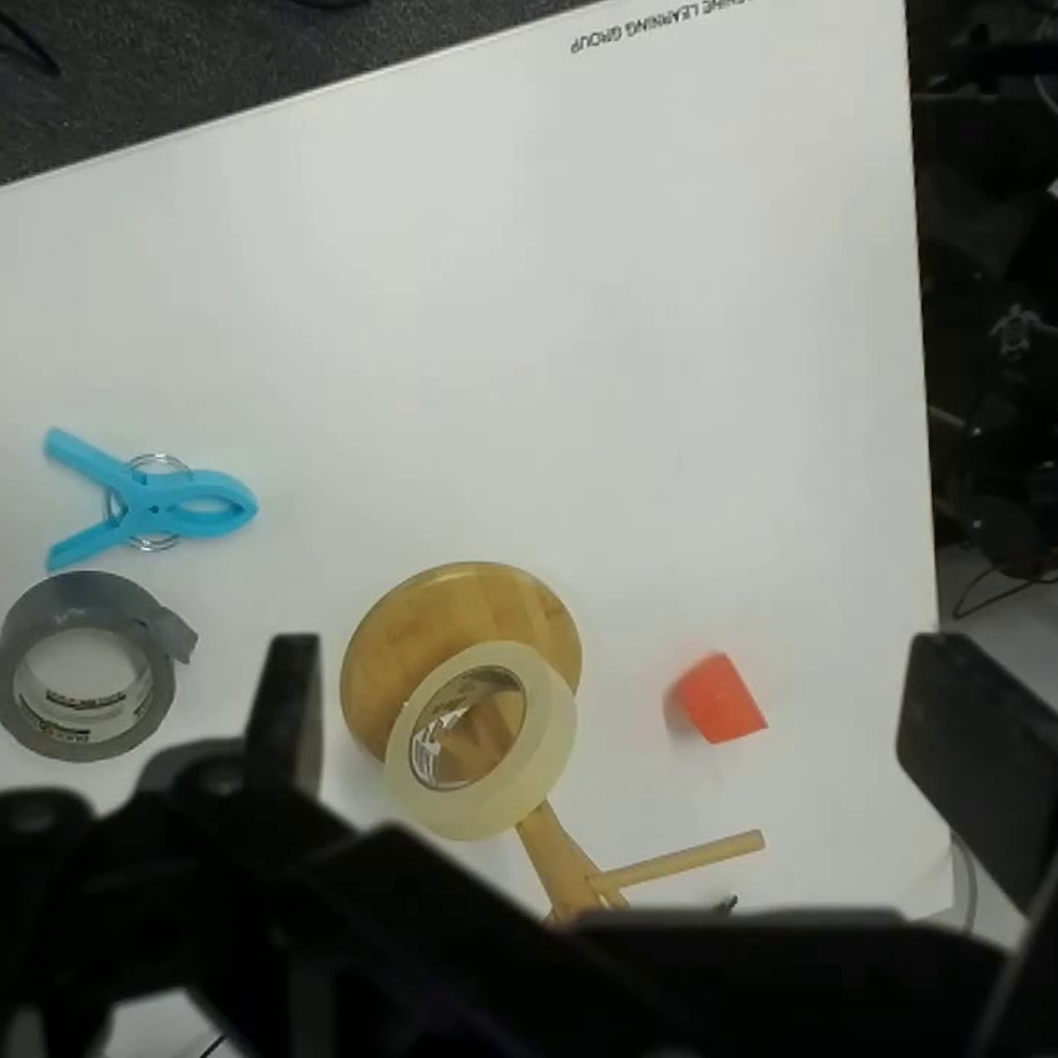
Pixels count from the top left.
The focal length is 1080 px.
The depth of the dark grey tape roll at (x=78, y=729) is 64.8 centimetres.
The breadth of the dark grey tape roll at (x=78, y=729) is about 10.4 centimetres.
